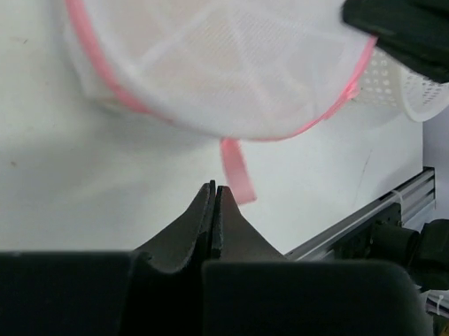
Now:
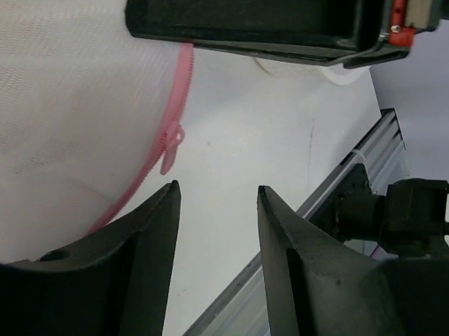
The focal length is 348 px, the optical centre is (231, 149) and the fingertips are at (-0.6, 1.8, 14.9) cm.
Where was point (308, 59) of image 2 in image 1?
[438, 70]
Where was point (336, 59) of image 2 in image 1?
out of view
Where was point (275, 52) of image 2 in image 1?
[424, 59]
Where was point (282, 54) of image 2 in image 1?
[426, 61]
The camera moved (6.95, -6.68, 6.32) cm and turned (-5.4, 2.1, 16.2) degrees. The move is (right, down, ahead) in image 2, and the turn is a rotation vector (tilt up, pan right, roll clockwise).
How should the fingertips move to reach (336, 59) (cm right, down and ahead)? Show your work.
Same point in image 1: out of view, so can't triangulate
Depth by eye: about 13.3 cm
Right of the camera = (x - centre x) * depth / focal length = (336 - 231) * 13.3 / 348 = 4.0 cm
Down from the camera = (y - centre y) * depth / focal length = (59 - 149) * 13.3 / 348 = -3.4 cm
From the fingertips = (right, down, depth) - fingertips = (4.0, -3.4, 13.3) - (-0.6, 1.8, 14.9) = (4.6, -5.2, -1.6) cm
Between the fingers? no
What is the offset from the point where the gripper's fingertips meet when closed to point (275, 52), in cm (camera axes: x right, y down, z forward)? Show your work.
Same point in image 1: (424, 59)
Lens distortion: small
Without the rotation = (424, 59) rotated by (5.4, -2.1, -16.2) degrees = (377, -25)
Parallax in x = 377 - 275 = 102 px
Pixels from centre = 377 - 231 = 146 px
Depth = (focal length * move right - pixels from centre * move ahead) / parallax = (348 * 6.95 - 146 * 6.32) / 102 = (2418.6 - 922.72) / 102 = 1495.88 / 102 = 14.7 cm
Right of the camera = (x - centre x) * depth / focal length = (275 - 231) * 14.7 / 348 = 1.9 cm
Down from the camera = (y - centre y) * depth / focal length = (52 - 149) * 14.7 / 348 = -4.1 cm
From the fingertips = (right, down, depth) - fingertips = (1.9, -4.1, 14.7) - (-0.6, 1.8, 14.9) = (2.5, -5.9, -0.2) cm
Between the fingers? no
